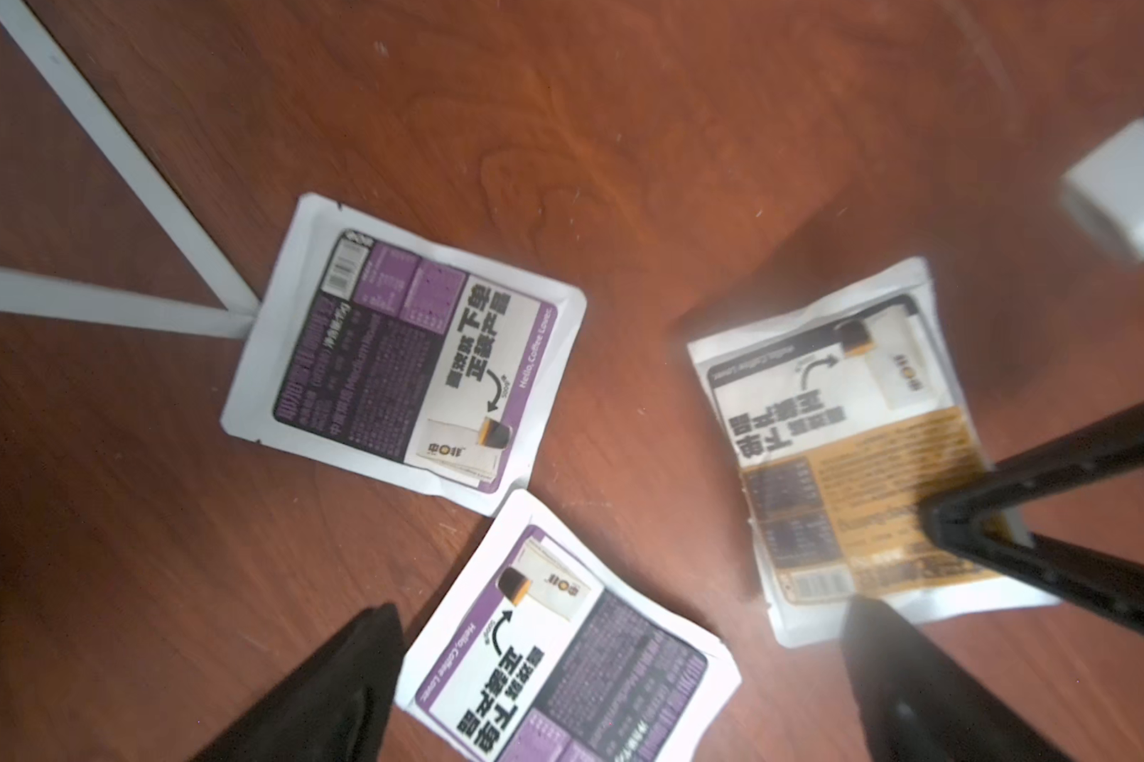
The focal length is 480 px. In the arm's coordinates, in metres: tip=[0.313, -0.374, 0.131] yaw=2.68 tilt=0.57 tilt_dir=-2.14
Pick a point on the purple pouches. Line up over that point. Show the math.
Purple pouches: pixel (407, 346)
Going straight down, the gripper lands at: (609, 495)
Gap right in the image ≈ -0.086 m
Gap up in the image ≈ 0.060 m
Image right, in the arm's axes = (cos(yaw), sin(yaw)) = (cos(2.68), sin(2.68)) = (-0.895, 0.445)
Image up, in the arm's axes = (-sin(yaw), cos(yaw)) = (-0.445, -0.895)
Move = gap right × image right + gap up × image up = -0.086 × (-0.895, 0.445) + 0.060 × (-0.445, -0.895) = (0.050, -0.092) m
Target = tip + move = (0.313, -0.374) + (0.050, -0.092) = (0.363, -0.466) m
Distance to move = √(0.050² + (-0.092)²) = 0.105 m
Lined up before the move (within 0.02 m)? 0.105 ≥ 0.02, so no
